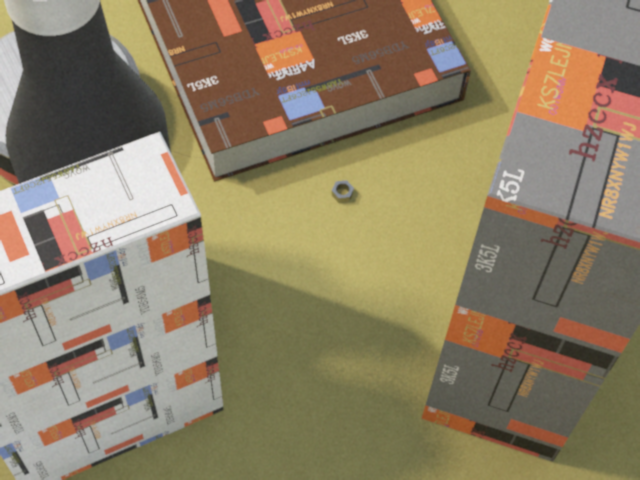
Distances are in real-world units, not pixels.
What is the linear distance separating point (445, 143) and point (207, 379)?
0.191 m

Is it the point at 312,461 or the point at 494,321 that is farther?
the point at 312,461

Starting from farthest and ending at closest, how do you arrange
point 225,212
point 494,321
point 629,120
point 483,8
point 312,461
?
1. point 483,8
2. point 225,212
3. point 312,461
4. point 494,321
5. point 629,120

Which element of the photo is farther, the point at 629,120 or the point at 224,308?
the point at 224,308

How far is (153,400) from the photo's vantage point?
505 mm

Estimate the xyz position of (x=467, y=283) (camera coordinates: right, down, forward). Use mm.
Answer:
(52, 15, 429)

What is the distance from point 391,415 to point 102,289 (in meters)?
0.192

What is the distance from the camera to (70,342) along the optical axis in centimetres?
42.7

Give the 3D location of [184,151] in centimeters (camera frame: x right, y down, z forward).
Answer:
(-6.8, -4.5, 61.7)

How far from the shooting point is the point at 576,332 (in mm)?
433

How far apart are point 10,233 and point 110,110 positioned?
6.2 centimetres

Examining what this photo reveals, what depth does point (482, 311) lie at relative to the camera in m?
0.443

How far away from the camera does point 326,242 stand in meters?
0.594

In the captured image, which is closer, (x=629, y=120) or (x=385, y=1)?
(x=629, y=120)

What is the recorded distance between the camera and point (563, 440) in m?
0.519

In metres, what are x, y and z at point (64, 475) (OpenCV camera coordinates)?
(-0.111, 0.102, 0.530)

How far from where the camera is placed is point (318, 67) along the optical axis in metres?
0.611

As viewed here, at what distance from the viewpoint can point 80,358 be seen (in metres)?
0.441

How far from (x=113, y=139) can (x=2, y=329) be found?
0.079m

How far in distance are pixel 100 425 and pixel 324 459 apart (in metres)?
0.103

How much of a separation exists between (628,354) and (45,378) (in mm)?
275

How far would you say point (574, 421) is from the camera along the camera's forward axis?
499 mm

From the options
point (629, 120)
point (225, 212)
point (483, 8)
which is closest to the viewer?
point (629, 120)
